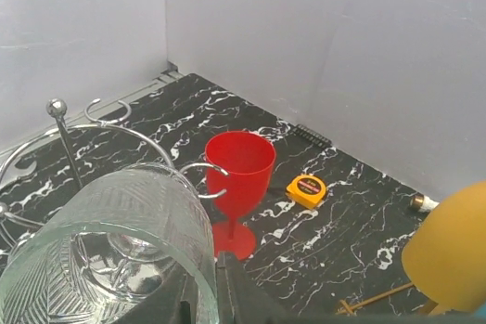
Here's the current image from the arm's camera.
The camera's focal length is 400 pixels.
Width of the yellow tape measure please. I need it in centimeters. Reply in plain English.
Around 5.5 cm across.

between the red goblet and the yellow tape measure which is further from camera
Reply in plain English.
The yellow tape measure is more distant.

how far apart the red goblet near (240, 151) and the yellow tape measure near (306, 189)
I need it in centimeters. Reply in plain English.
That's roughly 18.9 cm.

